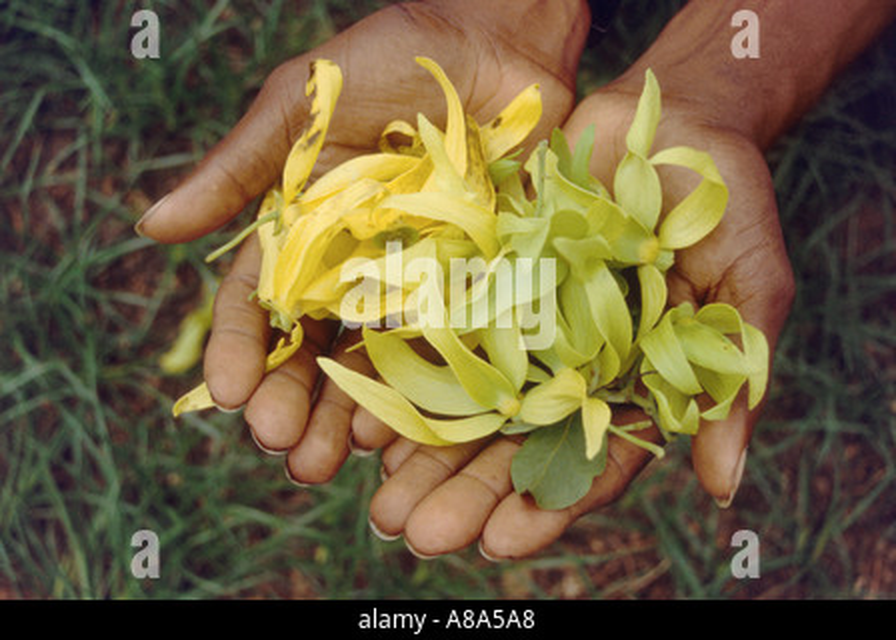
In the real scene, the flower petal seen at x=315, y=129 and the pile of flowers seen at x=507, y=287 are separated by 0.091m, point to point.
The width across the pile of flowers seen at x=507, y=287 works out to 0.183m.
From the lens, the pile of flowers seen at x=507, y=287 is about 0.467m away.
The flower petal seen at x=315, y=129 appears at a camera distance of 0.493m.
